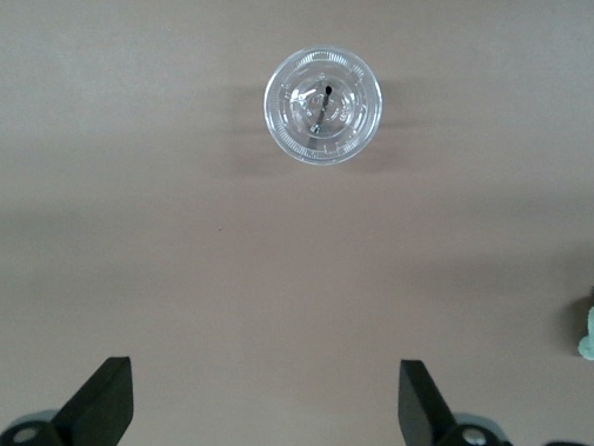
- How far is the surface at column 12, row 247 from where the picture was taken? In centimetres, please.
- 58.5 cm
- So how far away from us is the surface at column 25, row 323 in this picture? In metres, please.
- 0.609 m
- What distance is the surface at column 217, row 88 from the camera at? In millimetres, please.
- 520 mm
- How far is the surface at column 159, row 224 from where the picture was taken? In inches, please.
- 22.2 in
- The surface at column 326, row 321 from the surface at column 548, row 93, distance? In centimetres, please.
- 37.0 cm
